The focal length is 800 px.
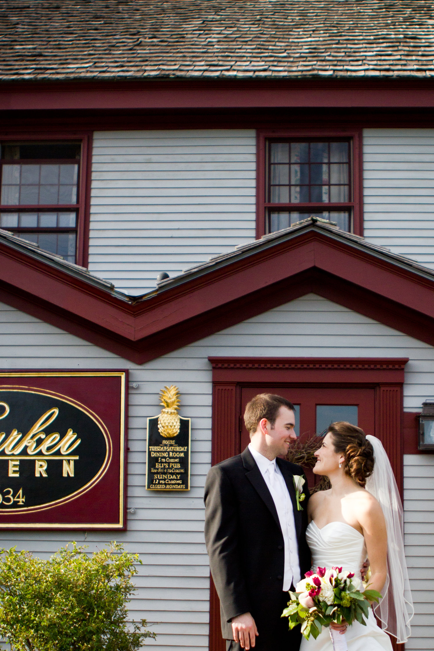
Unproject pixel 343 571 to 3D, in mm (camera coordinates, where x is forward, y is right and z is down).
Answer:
(4330, 702, 1369)

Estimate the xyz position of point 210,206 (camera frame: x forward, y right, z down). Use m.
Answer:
(9.23, -0.06, -1.34)

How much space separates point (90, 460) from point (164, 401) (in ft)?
2.74

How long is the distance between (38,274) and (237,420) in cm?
215

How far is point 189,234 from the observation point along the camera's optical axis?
30.2ft

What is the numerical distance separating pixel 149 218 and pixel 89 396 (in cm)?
284

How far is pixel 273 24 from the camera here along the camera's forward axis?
34.4ft

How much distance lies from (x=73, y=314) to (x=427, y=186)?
4.33m

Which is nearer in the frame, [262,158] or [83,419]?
[83,419]

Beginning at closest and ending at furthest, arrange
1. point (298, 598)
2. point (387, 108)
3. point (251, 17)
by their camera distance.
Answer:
point (298, 598) → point (387, 108) → point (251, 17)

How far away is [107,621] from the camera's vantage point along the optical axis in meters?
5.38

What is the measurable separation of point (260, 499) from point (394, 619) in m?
1.28

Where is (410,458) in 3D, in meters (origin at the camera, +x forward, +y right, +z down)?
(6.79, 1.68, 1.15)

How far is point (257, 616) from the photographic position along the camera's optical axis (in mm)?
4262

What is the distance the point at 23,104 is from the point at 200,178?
2189 mm

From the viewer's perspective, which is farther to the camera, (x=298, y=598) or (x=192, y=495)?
(x=192, y=495)

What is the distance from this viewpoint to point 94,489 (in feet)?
22.9

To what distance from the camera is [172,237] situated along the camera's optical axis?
921 cm

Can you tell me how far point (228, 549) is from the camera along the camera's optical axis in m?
4.22

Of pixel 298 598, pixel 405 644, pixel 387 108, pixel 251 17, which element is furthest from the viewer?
pixel 251 17

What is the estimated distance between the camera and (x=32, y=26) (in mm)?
10941

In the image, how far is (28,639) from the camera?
5.33 meters

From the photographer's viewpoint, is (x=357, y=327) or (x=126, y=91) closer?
(x=357, y=327)
